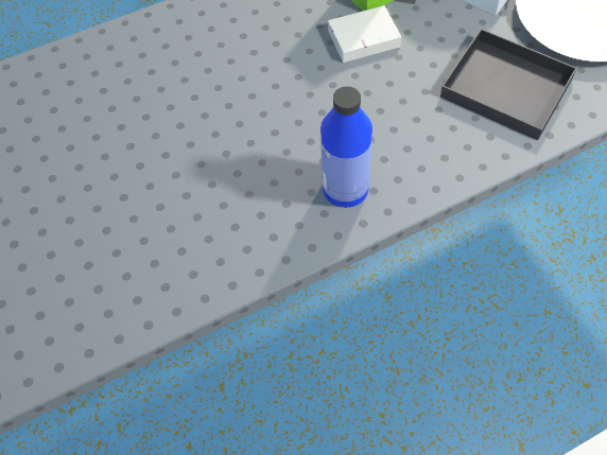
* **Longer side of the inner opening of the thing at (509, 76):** 14.2 centimetres
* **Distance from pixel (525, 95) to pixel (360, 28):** 25.2 centimetres
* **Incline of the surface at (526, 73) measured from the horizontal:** 0 degrees
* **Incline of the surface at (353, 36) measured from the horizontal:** 0 degrees
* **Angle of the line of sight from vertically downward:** 29 degrees
